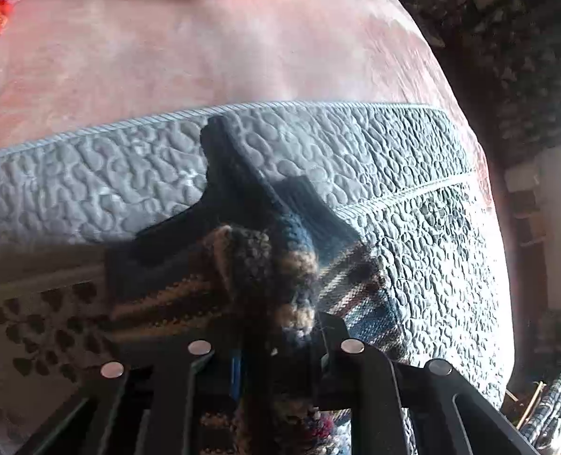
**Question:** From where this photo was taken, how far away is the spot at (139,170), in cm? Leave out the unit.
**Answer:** 28.8

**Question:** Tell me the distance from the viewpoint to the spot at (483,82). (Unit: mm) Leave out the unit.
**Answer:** 1551

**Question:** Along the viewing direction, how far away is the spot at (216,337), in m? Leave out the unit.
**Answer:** 0.084

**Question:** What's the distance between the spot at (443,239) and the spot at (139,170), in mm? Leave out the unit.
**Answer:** 504

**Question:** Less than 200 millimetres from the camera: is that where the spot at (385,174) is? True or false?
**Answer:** false

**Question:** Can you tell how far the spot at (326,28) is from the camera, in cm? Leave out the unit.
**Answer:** 44.5

